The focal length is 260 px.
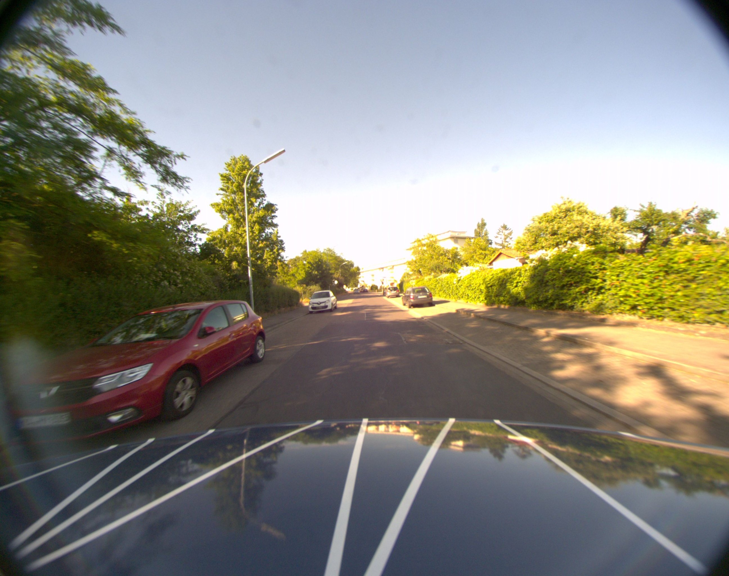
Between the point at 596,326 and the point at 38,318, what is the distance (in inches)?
516

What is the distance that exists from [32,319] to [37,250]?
344cm

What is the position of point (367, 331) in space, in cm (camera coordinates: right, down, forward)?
(5, 154, 980)

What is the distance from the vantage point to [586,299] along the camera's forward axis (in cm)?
783

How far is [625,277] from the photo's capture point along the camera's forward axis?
6740 millimetres

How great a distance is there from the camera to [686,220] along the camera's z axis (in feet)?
40.5

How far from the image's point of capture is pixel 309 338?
919cm

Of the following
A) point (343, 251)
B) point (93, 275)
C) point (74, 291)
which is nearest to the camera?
point (74, 291)

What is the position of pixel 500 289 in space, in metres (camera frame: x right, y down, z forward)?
(6.42, -0.05, 12.23)

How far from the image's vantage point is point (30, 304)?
5044 millimetres

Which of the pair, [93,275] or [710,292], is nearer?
[710,292]

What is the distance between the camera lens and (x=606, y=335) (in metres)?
6.23

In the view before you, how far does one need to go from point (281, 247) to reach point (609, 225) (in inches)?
1235

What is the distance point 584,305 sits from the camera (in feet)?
26.3

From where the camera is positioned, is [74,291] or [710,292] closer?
[710,292]

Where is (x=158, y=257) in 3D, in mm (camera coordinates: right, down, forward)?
(-4761, -766, 5873)

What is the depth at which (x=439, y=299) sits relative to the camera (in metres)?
22.3

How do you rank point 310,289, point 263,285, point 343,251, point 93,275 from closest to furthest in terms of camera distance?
1. point 93,275
2. point 263,285
3. point 310,289
4. point 343,251

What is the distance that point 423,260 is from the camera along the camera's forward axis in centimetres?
5969

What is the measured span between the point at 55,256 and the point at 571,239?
17.3 metres

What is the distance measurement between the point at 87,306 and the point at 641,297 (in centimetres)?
1303

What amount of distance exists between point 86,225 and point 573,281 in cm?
1229
